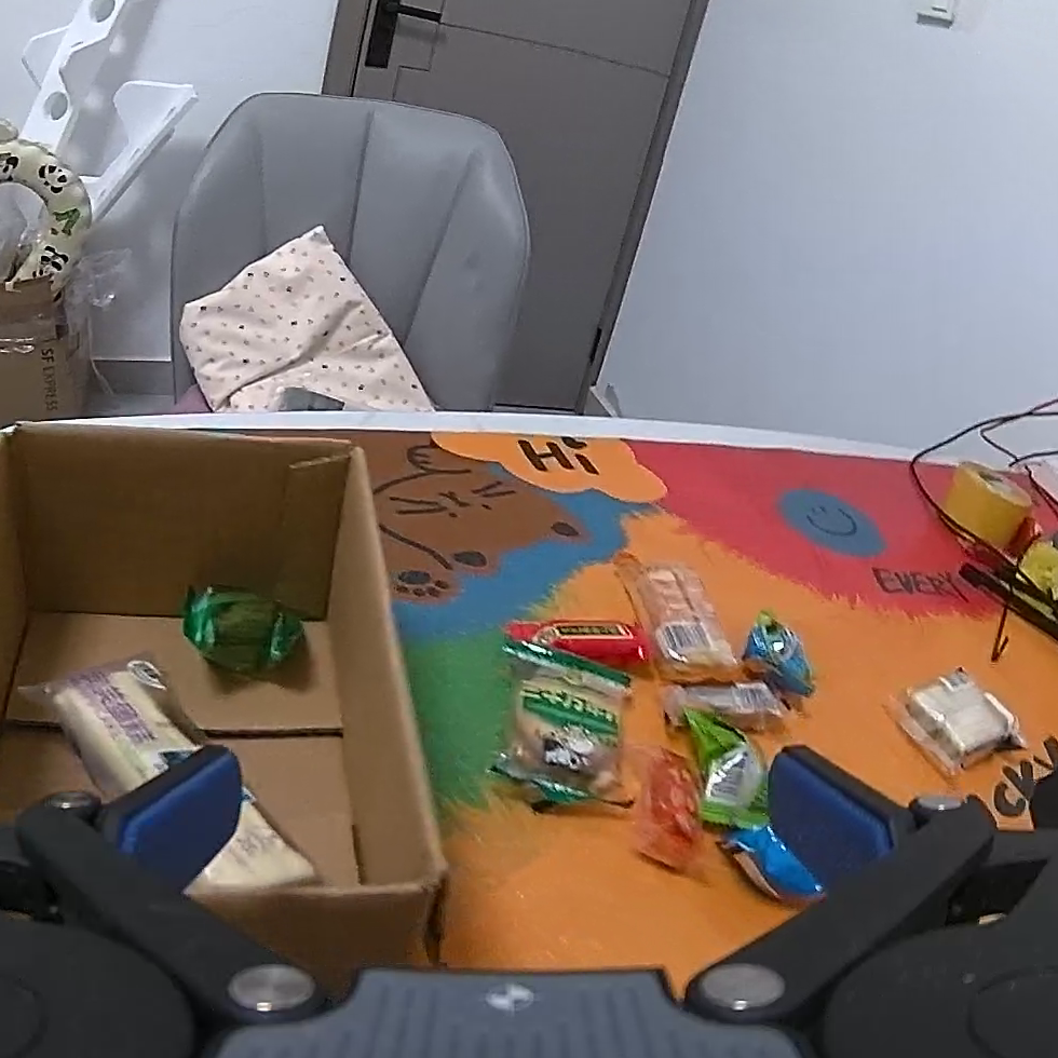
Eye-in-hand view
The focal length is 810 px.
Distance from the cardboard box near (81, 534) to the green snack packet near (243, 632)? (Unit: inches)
3.3 in
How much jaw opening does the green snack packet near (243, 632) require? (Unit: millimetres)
33 mm
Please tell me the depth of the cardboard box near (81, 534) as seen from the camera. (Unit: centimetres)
30.8 cm
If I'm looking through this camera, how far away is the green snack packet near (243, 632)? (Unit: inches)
12.2 in
